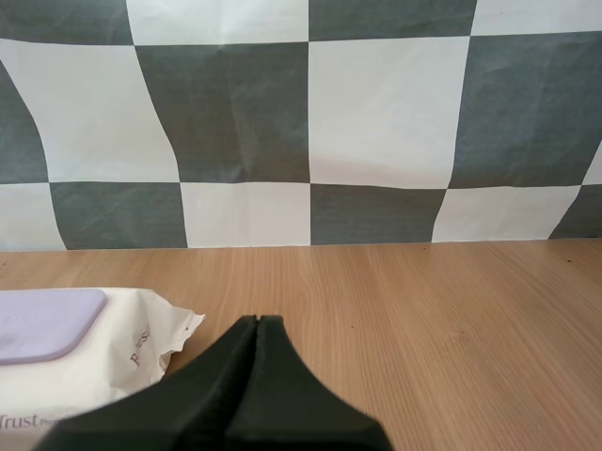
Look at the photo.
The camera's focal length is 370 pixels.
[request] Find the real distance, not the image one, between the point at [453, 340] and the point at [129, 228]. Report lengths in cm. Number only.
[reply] 39.3
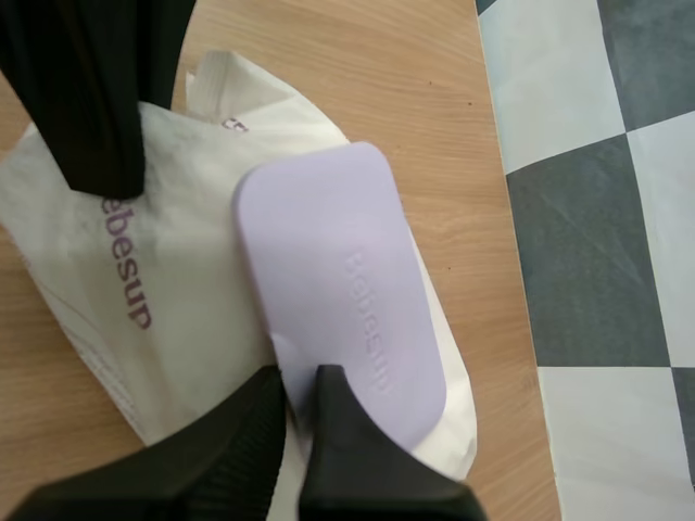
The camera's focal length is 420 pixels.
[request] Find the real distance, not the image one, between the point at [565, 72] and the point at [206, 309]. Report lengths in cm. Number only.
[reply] 31.8
